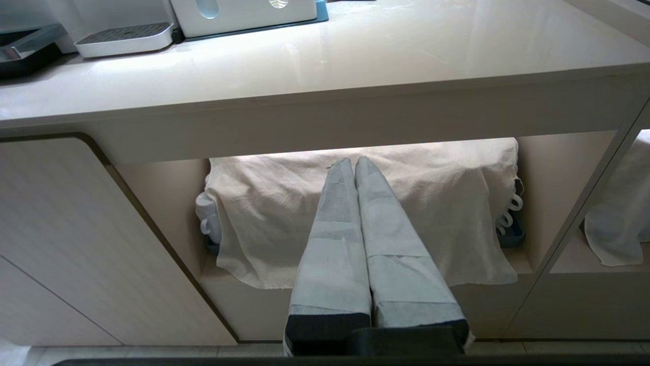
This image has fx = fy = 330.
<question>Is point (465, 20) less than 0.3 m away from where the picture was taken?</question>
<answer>No.</answer>
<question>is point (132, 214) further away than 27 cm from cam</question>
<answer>Yes.</answer>
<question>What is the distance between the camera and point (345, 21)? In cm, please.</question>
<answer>Roughly 65 cm.</answer>
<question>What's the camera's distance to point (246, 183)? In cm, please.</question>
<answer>Roughly 81 cm.</answer>
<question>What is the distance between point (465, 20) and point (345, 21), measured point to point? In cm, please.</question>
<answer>Roughly 22 cm.</answer>
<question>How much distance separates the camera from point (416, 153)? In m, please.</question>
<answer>Roughly 0.77 m.</answer>
